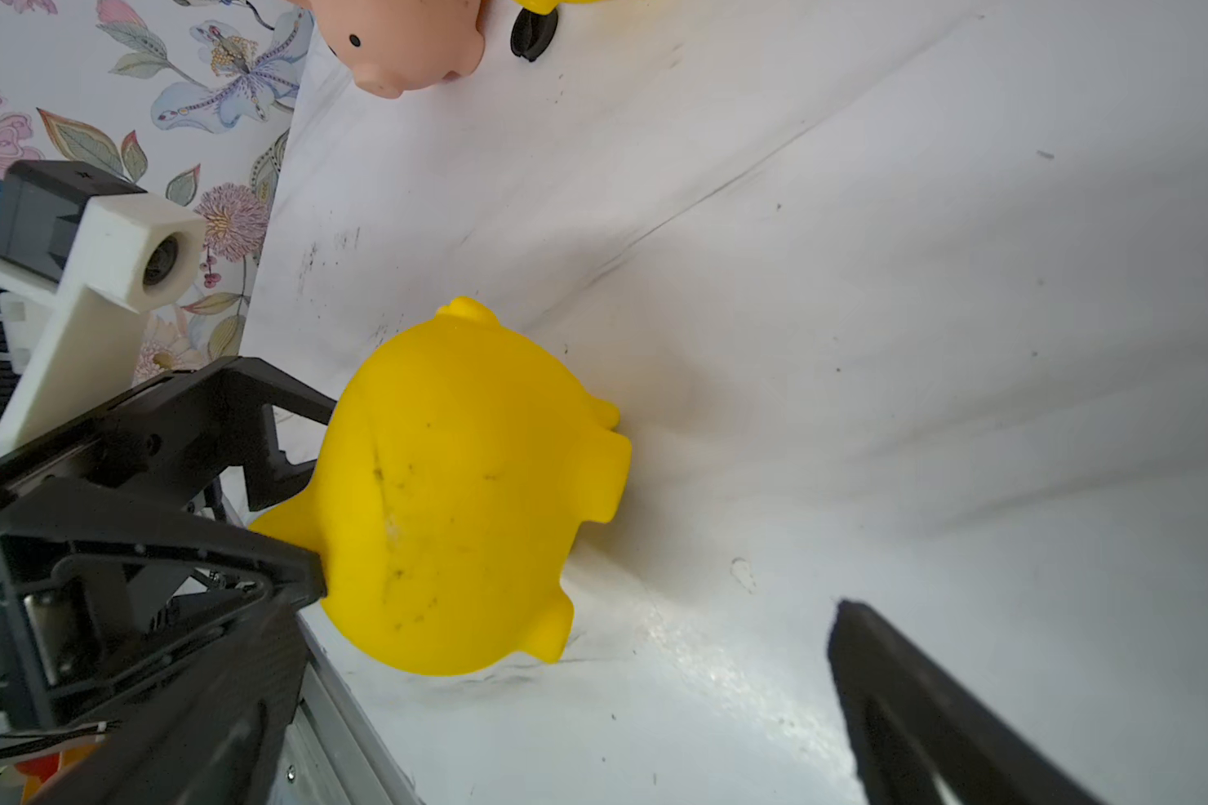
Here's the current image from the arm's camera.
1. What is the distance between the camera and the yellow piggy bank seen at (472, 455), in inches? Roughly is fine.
6 inches.
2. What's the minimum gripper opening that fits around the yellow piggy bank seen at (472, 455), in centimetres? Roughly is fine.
8 centimetres.
